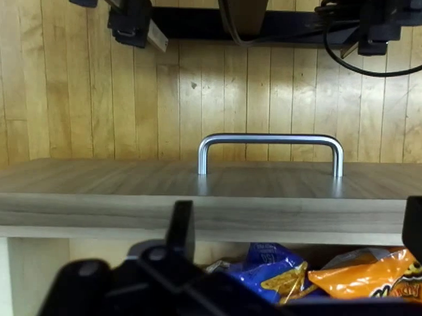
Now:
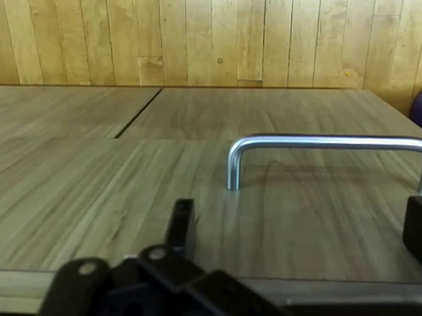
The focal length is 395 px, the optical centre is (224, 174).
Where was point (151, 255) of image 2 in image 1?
on the gripper
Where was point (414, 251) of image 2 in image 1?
on the gripper
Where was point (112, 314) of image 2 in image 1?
on the gripper
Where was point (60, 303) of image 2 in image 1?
on the gripper
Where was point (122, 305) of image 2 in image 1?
on the gripper
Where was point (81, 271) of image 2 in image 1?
on the gripper
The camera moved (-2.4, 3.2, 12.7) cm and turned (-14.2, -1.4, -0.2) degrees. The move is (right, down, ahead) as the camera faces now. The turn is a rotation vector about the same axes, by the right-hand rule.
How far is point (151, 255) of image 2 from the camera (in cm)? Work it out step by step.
Same point in image 1: it moves with the camera, so can't triangulate
Depth by eye: about 11.5 cm
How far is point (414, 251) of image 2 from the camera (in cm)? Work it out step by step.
Same point in image 1: it moves with the camera, so can't triangulate
Depth by eye: about 15.1 cm
